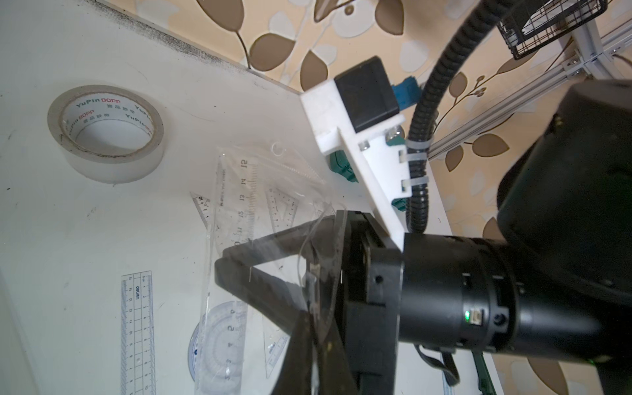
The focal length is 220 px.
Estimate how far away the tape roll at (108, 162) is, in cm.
24.0
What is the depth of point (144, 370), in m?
0.222
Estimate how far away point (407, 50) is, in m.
0.489
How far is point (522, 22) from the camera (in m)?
0.295
